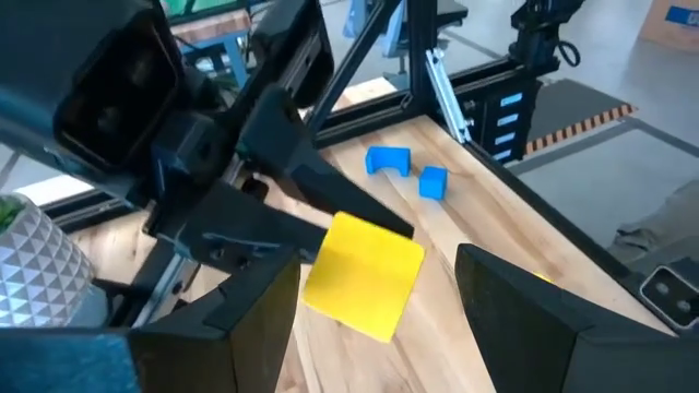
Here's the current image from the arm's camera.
farther object (the spot at (351, 231) | the spot at (291, 98)): the spot at (291, 98)
lens-to-spot at (512, 334) distance: 0.077 m
depth at the spot at (470, 165): 0.506 m
depth at the spot at (217, 106): 0.148 m
